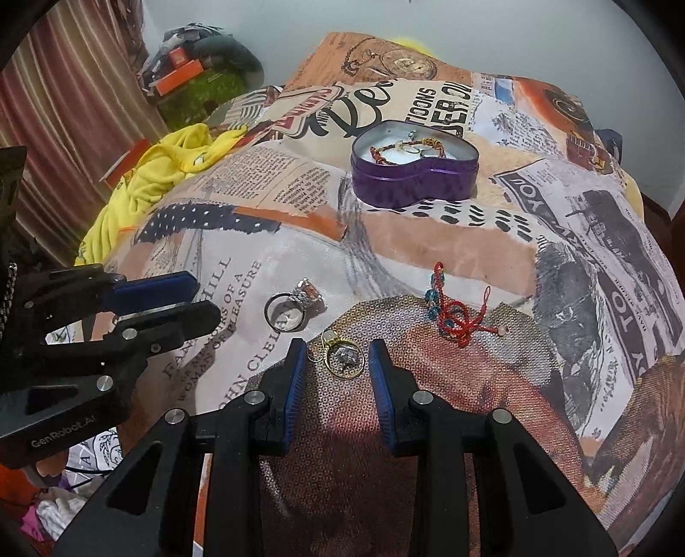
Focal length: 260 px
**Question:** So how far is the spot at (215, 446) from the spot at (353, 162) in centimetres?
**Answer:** 18.5 cm

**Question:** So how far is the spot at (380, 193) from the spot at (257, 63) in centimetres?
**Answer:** 171.0 cm

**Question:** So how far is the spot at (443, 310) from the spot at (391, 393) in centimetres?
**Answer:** 6.2 cm

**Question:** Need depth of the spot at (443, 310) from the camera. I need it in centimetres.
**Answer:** 12.7 cm

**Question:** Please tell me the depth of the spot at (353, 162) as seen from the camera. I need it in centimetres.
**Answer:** 17.8 cm

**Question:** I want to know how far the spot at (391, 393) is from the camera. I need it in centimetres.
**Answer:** 8.2 cm

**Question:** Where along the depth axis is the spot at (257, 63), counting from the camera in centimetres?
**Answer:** 116.3 cm

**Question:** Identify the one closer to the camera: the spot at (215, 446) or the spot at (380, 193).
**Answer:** the spot at (215, 446)

